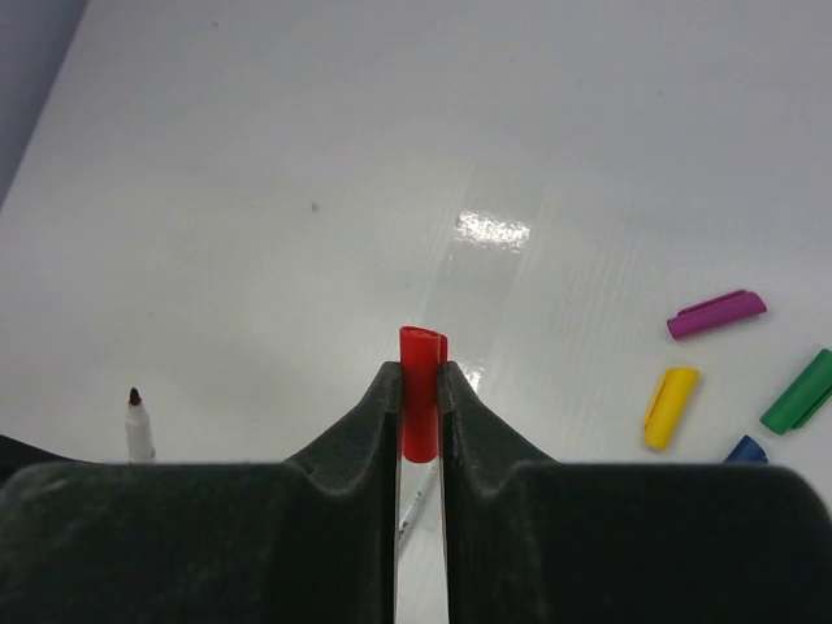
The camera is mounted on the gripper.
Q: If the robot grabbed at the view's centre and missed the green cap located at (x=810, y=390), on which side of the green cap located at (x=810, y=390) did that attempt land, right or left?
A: left
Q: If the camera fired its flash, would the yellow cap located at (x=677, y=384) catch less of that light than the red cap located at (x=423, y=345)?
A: yes
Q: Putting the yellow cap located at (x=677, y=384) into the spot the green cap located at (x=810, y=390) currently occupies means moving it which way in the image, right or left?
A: right
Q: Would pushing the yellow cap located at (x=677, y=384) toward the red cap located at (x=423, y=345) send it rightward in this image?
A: no
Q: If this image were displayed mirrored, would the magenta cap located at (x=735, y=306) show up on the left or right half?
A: left
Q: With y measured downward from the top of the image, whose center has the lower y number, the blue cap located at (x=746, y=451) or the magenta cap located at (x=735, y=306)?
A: the magenta cap
